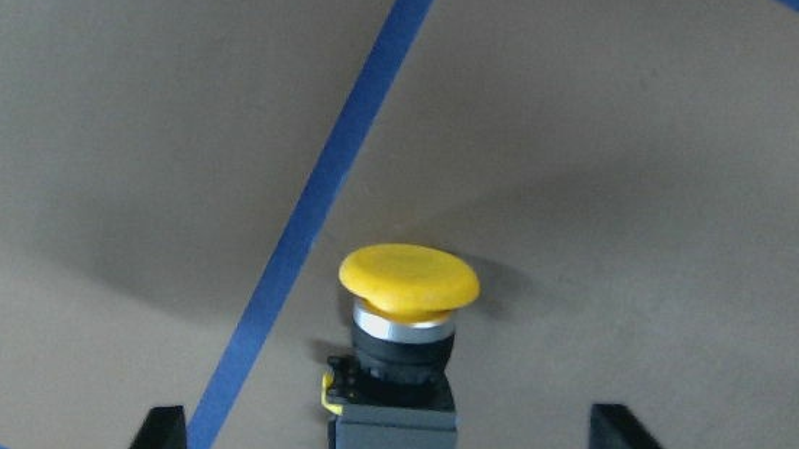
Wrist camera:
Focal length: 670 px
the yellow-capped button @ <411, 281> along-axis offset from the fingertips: 0.6 in.
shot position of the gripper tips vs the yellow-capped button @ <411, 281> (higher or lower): Lower.
